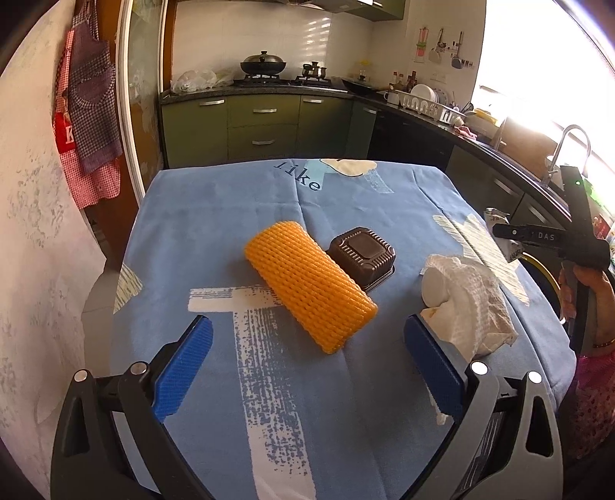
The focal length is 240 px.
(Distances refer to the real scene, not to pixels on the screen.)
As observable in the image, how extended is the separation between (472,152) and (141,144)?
1417 millimetres

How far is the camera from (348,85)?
4.796ft

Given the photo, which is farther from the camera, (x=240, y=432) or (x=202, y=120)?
(x=202, y=120)

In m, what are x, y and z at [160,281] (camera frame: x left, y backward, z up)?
(0.150, -0.212, -0.029)

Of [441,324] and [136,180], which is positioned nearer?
[441,324]

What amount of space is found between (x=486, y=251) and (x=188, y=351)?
42.5cm

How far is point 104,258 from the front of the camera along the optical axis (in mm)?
769

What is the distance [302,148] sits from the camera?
60.19 inches

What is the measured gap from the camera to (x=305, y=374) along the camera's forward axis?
0.552ft

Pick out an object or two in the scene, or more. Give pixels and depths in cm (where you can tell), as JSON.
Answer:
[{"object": "white crumpled towel", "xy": [465, 300], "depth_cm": 14.1}, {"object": "orange foam net sleeve", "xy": [311, 289]}, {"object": "dark brown plastic tray", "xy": [363, 252], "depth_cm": 23.7}, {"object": "apron", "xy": [88, 115]}]

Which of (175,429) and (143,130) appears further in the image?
(143,130)

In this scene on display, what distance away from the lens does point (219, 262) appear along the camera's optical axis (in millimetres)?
242

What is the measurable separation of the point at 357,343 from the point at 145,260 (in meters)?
0.24

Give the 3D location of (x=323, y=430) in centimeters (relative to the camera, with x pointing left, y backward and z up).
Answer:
(-1.3, -13.6, -12.7)

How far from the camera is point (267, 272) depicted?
0.707 ft

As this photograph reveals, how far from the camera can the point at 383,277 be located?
24.8 centimetres

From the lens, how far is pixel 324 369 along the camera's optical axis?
172 mm

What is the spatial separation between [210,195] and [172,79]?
173.1 cm
